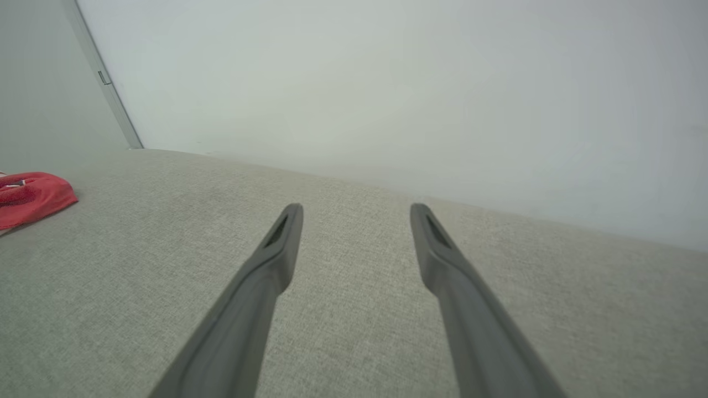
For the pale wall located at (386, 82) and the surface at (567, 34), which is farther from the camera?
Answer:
The pale wall located at (386, 82)
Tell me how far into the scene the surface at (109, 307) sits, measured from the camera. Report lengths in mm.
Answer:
~188 mm
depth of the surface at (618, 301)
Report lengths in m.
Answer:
~0.179 m
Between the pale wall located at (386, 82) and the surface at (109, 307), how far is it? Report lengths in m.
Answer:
~0.424 m
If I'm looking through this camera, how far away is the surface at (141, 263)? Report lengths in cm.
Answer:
~22.4 cm
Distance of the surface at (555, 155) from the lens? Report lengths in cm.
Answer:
~38.2 cm
